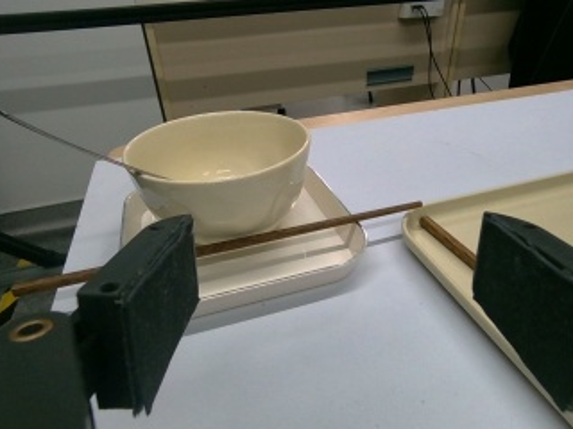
Operator: Between the stick seen at [49, 283] and the bowl, which is at greater depth?
Robot: bowl
Operator: Let me know the depth of the small tray seen at [310, 256]. Answer in centimetres. Round it.
Robot: 26
Operator: Hey, how wide's the bowl in centimetres? Round it.
Robot: 10
Operator: Compute the norm of the vector from the stick seen at [49, 283] to the bowl seen at [230, 156]. Answer in centimetres. Round it.
Robot: 15
